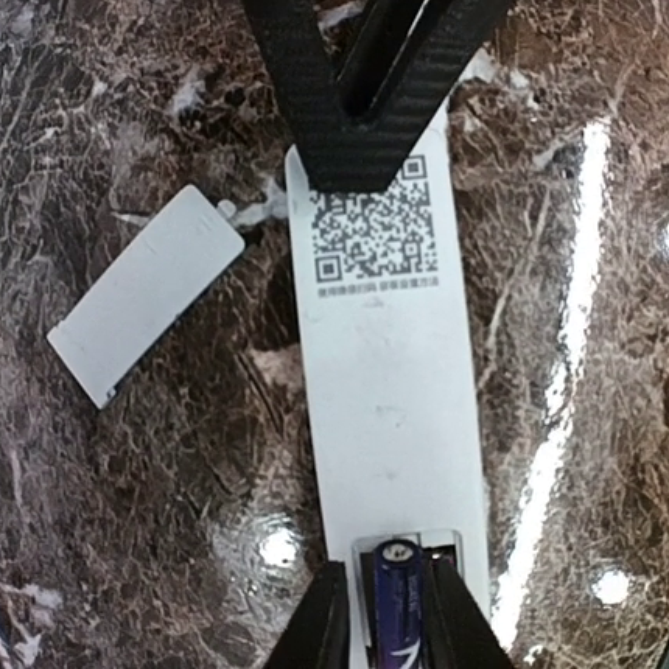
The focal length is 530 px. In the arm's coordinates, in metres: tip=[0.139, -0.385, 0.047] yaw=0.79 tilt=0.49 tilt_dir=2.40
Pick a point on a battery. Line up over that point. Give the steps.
Battery: pixel (399, 567)
Going straight down, the gripper lands at: (388, 551)
Gap right in the image ≈ 0.002 m
Gap up in the image ≈ -0.002 m
Image right, in the arm's axes = (cos(yaw), sin(yaw)) = (cos(0.79), sin(0.79)) = (0.704, 0.710)
Image up, in the arm's axes = (-sin(yaw), cos(yaw)) = (-0.710, 0.704)
Move = gap right × image right + gap up × image up = 0.002 × (0.704, 0.710) + (-0.002) × (-0.710, 0.704) = (0.003, 0.000) m
Target = tip + move = (0.139, -0.385) + (0.003, 0.000) = (0.142, -0.385) m
Length of the move = √(0.003² + 0.000²) = 0.003 m
Lined up to begin with (within 0.02 m)? 0.003 < 0.02, so yes
